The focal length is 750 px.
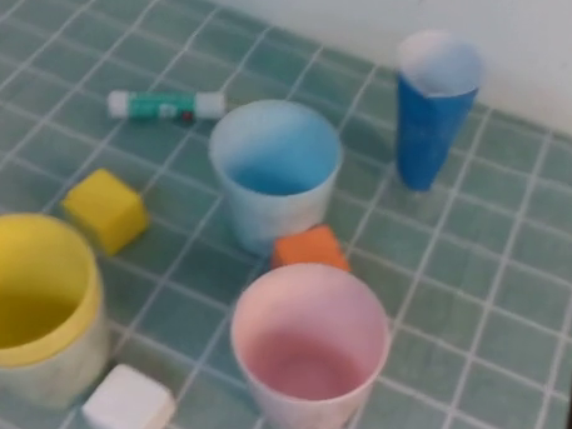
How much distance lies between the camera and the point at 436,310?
18.29 inches

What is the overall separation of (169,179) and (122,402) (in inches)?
6.55

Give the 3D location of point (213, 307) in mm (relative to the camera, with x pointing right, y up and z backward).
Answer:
(-43, -55, -454)

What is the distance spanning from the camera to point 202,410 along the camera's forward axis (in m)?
0.422

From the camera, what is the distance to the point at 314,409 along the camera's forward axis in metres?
0.362

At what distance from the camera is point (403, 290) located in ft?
1.541

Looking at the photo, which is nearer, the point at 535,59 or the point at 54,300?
the point at 54,300

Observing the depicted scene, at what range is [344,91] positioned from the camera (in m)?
0.575

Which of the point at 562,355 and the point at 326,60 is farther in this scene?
the point at 326,60

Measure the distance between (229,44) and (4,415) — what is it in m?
0.322

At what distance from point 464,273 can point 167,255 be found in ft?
0.622

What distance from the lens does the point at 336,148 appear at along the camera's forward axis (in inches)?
17.23

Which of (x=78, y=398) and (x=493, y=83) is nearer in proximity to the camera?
(x=78, y=398)

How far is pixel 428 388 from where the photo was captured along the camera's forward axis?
43.7 centimetres

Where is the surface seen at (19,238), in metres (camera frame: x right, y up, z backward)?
(-0.129, -0.011, -0.377)

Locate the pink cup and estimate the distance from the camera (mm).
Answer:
[309,348], 432 mm

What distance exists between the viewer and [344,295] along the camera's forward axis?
0.400m

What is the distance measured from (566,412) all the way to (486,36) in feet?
0.852
